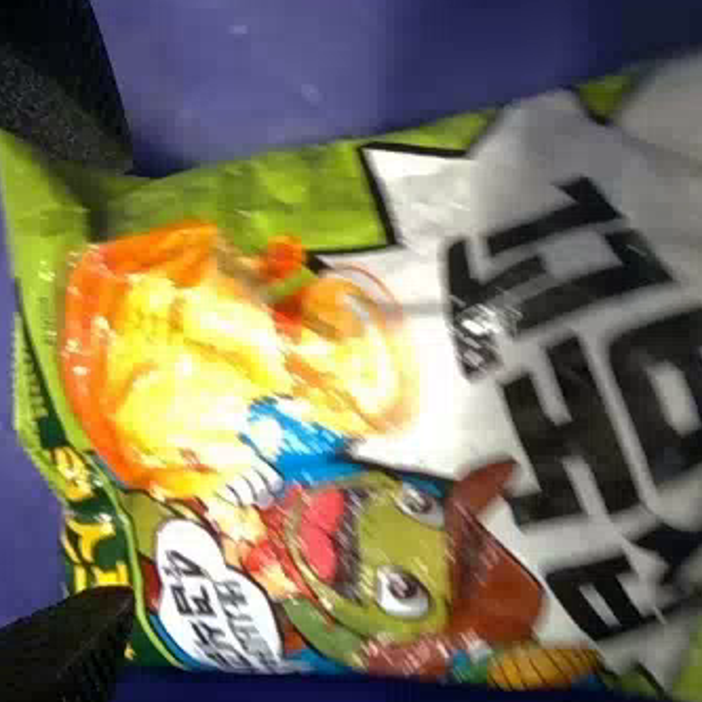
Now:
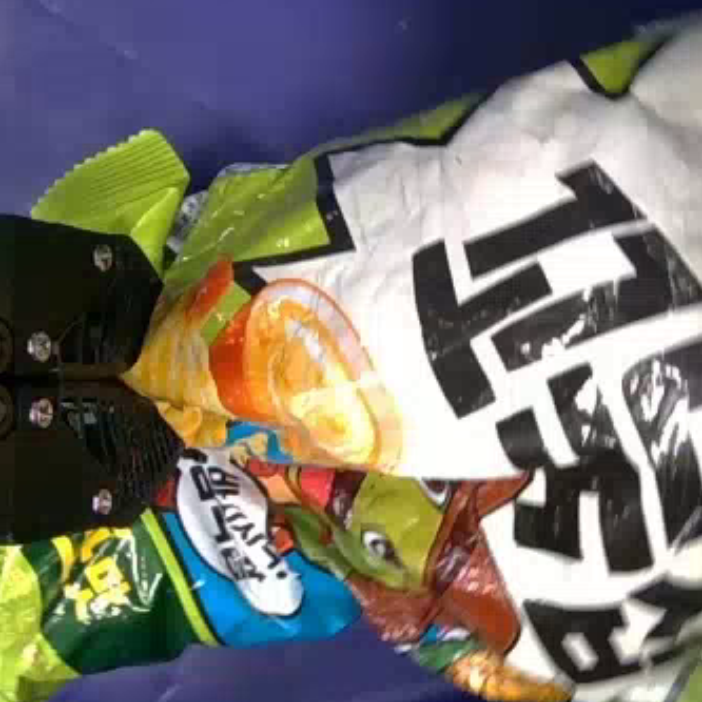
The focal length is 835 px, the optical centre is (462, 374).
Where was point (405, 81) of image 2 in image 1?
[447, 47]
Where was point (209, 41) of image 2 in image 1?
out of view
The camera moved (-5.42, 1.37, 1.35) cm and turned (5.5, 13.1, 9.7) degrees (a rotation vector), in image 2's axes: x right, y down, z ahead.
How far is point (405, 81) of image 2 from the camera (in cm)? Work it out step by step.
Match in image 1: (447, 47)
Lens distortion: small
Without the rotation = (447, 47) rotated by (-5.5, -13.1, -9.7) degrees = (207, 149)
Parallax in x = 207 − 405 = -198 px
Pixels from centre = 207 − 462 = -255 px
Depth = (focal length × move right − pixels from centre × move ahead) ÷ parallax = (835 × (-5.42) − (-255) × 1.35) ÷ (-198) = (-4525.7 − (-344.25)) ÷ (-198) = -4181.45 ÷ (-198) = 21.1 cm
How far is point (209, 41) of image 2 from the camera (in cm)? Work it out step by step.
Match in image 1: out of view, so can't triangulate
Estimated depth ≈ 20.9 cm
